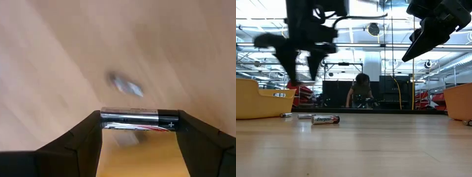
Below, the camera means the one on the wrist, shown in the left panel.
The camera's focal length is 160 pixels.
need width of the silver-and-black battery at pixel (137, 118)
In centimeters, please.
1.3 cm

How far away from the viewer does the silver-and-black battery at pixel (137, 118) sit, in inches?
3.7 in

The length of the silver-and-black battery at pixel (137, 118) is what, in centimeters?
4.7 cm

